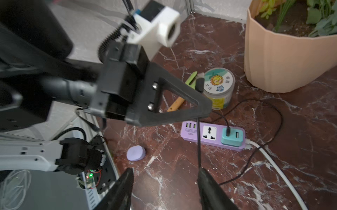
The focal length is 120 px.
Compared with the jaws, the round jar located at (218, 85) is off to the right.
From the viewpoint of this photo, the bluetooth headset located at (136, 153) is 0.38m away.
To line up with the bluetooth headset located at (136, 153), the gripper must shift left.
